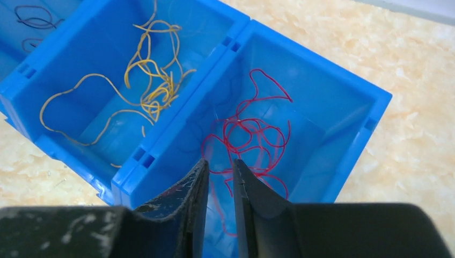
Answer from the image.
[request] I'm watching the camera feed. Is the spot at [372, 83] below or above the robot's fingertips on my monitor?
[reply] above
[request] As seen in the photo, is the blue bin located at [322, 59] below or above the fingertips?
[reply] above
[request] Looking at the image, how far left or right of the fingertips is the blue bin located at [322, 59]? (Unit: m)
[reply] 0.095 m to the right
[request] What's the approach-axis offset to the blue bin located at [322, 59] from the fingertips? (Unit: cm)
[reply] 11.2 cm
